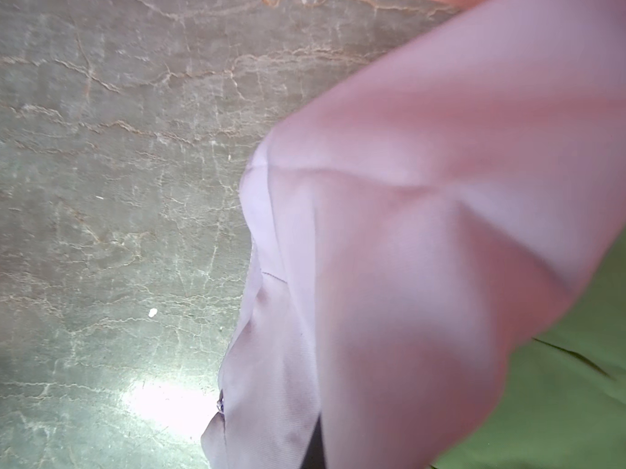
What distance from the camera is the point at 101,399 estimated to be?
0.903 ft

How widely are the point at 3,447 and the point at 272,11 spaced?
0.395 meters

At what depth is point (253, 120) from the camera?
0.815ft

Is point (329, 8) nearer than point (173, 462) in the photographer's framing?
Yes

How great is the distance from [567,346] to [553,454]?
0.061 m

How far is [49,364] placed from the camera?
0.936 ft

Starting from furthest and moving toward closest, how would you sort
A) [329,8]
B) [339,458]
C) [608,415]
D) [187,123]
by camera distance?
1. [187,123]
2. [329,8]
3. [608,415]
4. [339,458]

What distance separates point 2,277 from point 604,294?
447 millimetres

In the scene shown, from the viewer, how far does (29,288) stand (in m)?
0.290

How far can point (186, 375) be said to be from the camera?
260 millimetres

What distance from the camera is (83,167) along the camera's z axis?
280 mm

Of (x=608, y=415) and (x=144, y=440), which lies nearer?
(x=608, y=415)

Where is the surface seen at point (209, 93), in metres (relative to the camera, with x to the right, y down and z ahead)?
(-0.082, -0.107, 0.257)

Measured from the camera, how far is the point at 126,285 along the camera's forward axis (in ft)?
0.890

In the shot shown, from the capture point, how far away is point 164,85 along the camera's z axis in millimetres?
265

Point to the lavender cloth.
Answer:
(441, 236)

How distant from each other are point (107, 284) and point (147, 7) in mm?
217

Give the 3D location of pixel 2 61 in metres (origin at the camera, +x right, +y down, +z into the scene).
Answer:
(-0.265, -0.141, 0.298)
